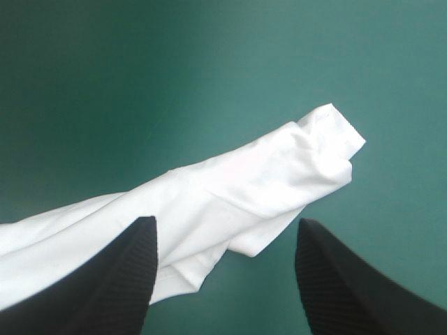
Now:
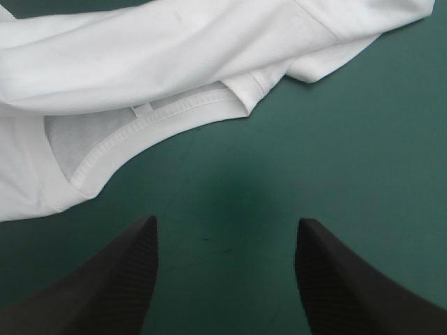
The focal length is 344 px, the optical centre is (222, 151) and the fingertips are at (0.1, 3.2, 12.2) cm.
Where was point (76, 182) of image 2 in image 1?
out of view
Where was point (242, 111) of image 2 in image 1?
[191, 288]
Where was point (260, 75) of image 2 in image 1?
[202, 257]
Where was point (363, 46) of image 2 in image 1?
[293, 216]
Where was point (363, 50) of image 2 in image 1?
[294, 219]
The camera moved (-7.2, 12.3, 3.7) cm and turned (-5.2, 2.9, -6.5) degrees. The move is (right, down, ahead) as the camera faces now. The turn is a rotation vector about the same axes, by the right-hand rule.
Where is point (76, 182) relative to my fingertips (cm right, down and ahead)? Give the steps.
Match in image 1: out of view, so can't triangulate
Depth by eye ≈ 27.7 cm
Right of the camera = (x − centre x) × depth / focal length = (76 − 222) × 27.7 / 344 = -11.8 cm
Down from the camera = (y − centre y) × depth / focal length = (182 − 151) × 27.7 / 344 = 2.5 cm
From the fingertips = (right, down, depth) − fingertips = (-11.8, 2.5, 27.7) − (0.1, 3.2, 12.2) = (-11.9, -0.7, 15.5) cm
Between the fingers? no
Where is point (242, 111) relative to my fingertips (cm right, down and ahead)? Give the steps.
Match in image 1: (191, 288)
Lens distortion: small
Without the rotation = (191, 288) rotated by (5.2, -2.9, 6.5) degrees = (161, 249)
Shift in y = 249 − 111 = 138 px
Pixels from centre = 249 − 151 = 98 px
Depth = (focal length × move down − pixels from centre × move ahead) / shift = (344 × 12.3 − 98 × 3.7) / 138 = (4231.2 − 362.6) / 138 = 3868.6 / 138 = 28.0 cm
Right of the camera = (x − centre x) × depth / focal length = (242 − 222) × 28.0 / 344 = 1.6 cm
Down from the camera = (y − centre y) × depth / focal length = (111 − 151) × 28.0 / 344 = -3.3 cm
From the fingertips = (right, down, depth) − fingertips = (1.6, -3.3, 28.0) − (0.1, 3.2, 12.2) = (1.5, -6.5, 15.8) cm
Between the fingers? no
